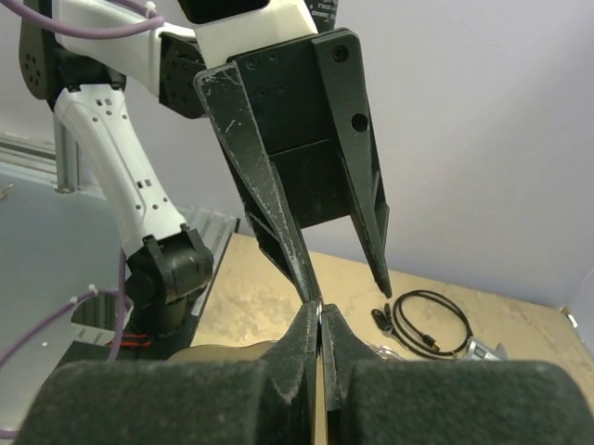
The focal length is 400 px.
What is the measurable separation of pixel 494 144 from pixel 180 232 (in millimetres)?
540

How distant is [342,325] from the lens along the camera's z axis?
0.114 m

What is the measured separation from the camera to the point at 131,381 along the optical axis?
0.034 m

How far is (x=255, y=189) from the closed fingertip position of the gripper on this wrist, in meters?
0.064

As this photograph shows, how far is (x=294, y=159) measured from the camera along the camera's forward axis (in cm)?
21.2

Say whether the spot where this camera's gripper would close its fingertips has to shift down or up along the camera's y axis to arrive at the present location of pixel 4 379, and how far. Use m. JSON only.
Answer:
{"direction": "down", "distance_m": 0.139}

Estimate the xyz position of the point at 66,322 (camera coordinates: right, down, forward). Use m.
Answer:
(-0.287, 0.125, 0.520)

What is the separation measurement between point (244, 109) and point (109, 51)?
0.921 feet

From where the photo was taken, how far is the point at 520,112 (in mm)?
650

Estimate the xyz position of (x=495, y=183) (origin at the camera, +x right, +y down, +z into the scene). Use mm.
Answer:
(365, -73, 716)

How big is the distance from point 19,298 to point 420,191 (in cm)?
63.6

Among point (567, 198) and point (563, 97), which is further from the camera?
point (567, 198)

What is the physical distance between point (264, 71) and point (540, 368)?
0.600 feet

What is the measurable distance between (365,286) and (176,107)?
1.640ft

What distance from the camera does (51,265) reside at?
1.953 ft

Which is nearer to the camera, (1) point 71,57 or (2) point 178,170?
(1) point 71,57

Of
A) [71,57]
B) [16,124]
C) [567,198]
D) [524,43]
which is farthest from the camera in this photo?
[16,124]

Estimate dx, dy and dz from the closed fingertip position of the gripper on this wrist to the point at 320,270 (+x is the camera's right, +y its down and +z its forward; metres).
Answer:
(0.036, 0.060, 0.596)

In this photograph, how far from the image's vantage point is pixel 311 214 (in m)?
0.235

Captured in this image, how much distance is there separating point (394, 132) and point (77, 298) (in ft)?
1.764

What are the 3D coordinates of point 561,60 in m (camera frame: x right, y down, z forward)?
(0.419, -0.257, 0.606)

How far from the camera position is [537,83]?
2.052 feet

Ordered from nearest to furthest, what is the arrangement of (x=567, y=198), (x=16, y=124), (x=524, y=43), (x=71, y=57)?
(x=71, y=57) < (x=524, y=43) < (x=567, y=198) < (x=16, y=124)

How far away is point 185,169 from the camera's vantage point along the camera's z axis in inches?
30.08

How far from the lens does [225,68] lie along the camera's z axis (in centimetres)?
18.5

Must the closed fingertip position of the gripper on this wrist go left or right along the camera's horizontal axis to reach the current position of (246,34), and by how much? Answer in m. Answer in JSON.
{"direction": "left", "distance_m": 0.033}

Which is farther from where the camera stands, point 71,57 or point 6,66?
point 6,66
